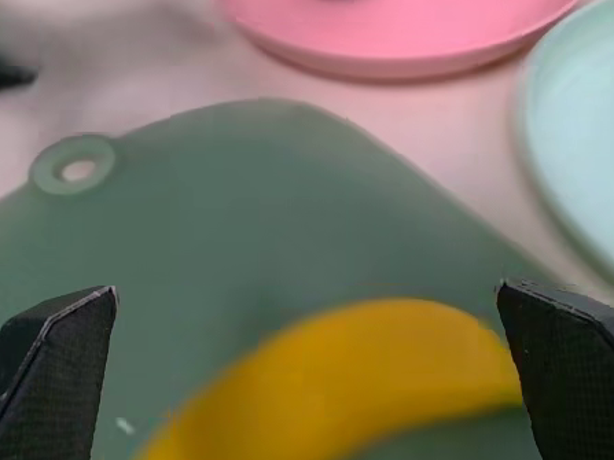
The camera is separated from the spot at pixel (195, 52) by 28.2 cm.
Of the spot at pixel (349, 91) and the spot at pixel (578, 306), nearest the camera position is the spot at pixel (578, 306).
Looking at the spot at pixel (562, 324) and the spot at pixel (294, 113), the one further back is the spot at pixel (294, 113).
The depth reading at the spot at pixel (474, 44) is 24.5 cm.
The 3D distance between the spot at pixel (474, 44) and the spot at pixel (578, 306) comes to 19.0 cm.
